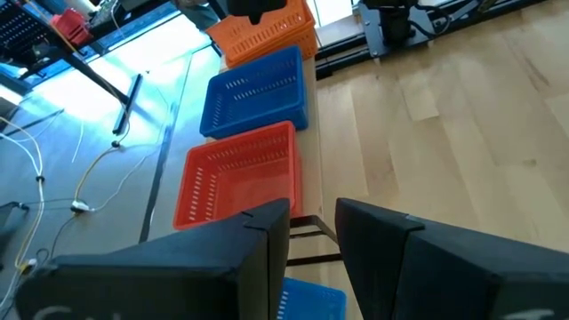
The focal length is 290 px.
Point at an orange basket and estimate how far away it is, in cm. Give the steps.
Position in the image: (245, 40)
Edges: (213, 39), (313, 27)
Span in the image = sqrt((313 - 213)**2 + (39 - 27)**2) = 101 px
Real span ~ 16.5 cm
Distance = focal length * real span / span in the image = 290 * 16.5 / 101 = 47.4 cm
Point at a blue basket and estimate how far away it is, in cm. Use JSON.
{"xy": [255, 98], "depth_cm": 47.6}
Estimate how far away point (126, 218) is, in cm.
200.5
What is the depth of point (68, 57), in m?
2.079
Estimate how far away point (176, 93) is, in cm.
260.1
